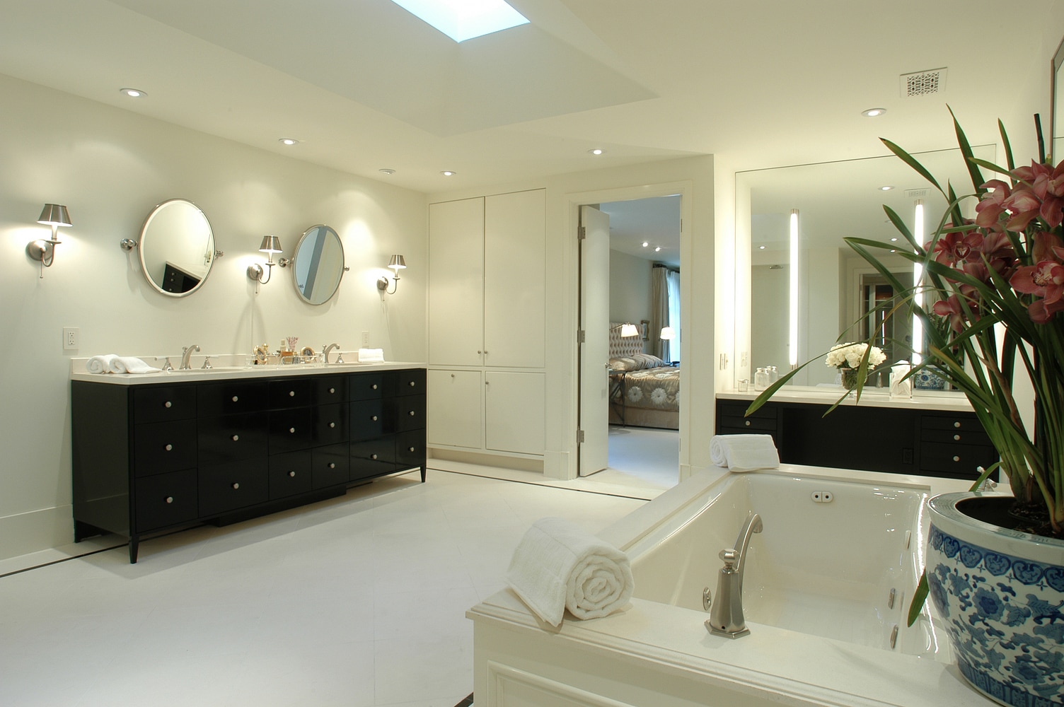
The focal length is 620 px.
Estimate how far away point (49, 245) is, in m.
3.059
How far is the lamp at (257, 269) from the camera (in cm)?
416.8
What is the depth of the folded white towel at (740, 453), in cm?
286.9
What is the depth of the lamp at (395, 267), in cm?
481.7
